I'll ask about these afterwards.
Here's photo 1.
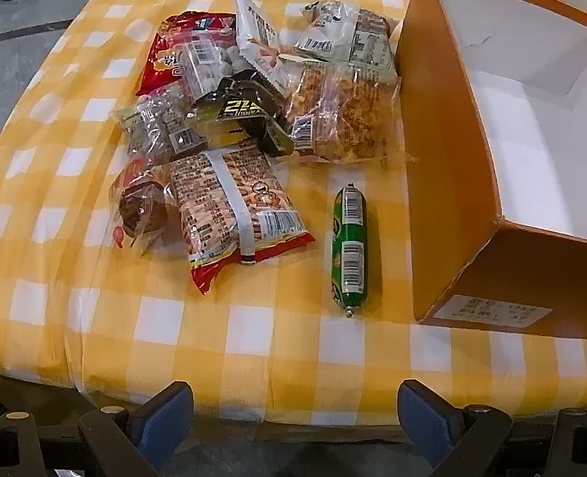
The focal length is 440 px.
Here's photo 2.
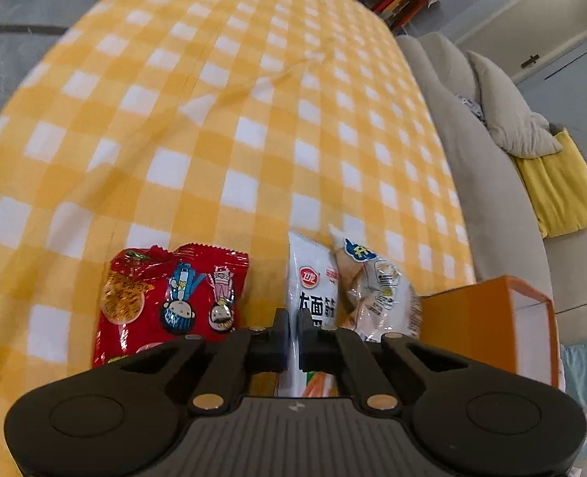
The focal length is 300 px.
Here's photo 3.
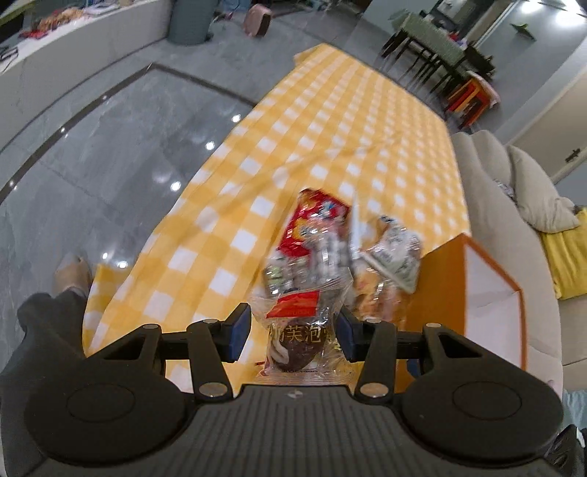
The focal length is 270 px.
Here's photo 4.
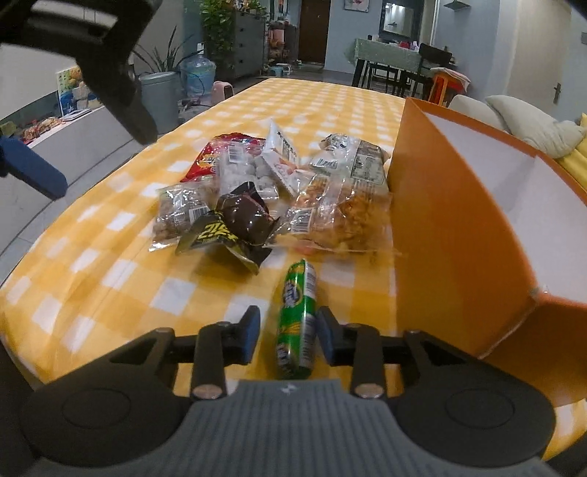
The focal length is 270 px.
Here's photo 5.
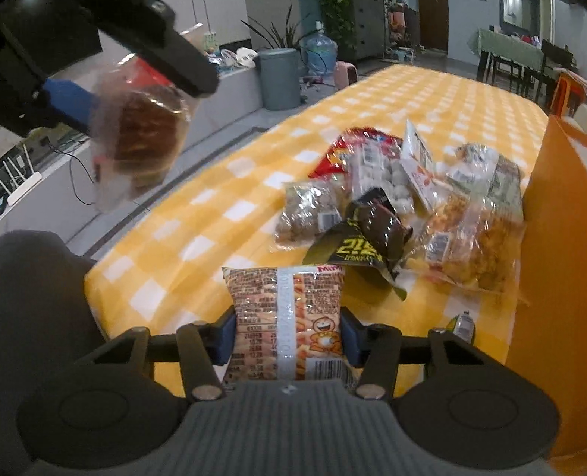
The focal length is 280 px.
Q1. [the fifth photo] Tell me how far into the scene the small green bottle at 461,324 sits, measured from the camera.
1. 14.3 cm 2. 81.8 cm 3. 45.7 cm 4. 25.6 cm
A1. 1

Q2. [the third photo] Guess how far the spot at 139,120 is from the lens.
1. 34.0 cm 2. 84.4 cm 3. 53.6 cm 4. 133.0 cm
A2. 2

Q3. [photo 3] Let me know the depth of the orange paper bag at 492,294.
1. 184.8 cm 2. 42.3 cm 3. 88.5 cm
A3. 2

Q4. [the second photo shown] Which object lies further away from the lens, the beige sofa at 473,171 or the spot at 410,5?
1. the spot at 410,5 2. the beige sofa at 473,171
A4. 1

